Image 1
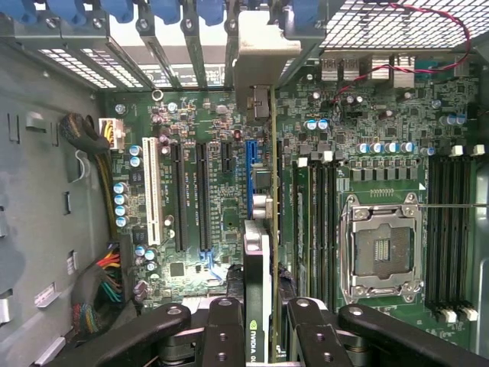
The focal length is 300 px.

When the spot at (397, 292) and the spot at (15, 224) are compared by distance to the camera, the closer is the spot at (15, 224).
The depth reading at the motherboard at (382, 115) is 255 mm.
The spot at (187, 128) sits 248 mm from the camera.
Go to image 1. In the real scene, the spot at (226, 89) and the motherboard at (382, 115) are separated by 134 mm, point to point.
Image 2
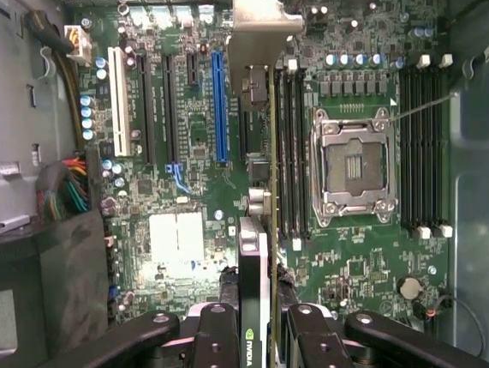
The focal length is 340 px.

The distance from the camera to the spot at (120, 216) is 286 mm.
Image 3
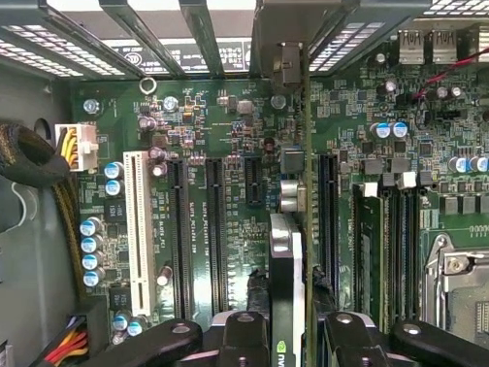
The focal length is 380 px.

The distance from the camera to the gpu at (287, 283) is 135 mm.
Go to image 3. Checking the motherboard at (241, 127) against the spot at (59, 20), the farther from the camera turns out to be the motherboard at (241, 127).
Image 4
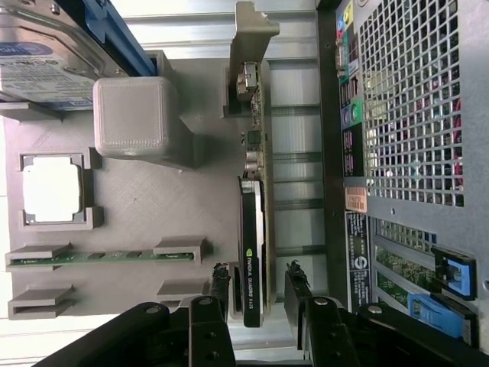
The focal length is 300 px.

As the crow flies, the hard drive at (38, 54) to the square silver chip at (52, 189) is 122 mm.
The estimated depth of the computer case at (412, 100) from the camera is 144 mm.
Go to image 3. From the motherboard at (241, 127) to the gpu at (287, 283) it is 100 mm.
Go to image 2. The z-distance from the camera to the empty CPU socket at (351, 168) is 298 mm.
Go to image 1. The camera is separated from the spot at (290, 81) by 251 mm.
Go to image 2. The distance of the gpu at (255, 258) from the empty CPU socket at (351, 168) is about 194 mm.
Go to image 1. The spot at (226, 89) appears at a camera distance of 248 mm.
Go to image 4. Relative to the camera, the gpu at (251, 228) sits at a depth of 174 mm.
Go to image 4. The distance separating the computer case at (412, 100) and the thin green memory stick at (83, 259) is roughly 240 mm.
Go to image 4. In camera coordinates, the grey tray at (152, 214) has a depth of 248 mm.
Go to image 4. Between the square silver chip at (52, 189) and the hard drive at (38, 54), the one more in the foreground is the hard drive.
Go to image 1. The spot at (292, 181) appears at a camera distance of 258 mm.
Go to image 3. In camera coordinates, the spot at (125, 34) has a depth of 127 mm.
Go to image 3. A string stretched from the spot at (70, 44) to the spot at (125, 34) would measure 22 mm.
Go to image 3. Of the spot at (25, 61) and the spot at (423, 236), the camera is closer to the spot at (25, 61).
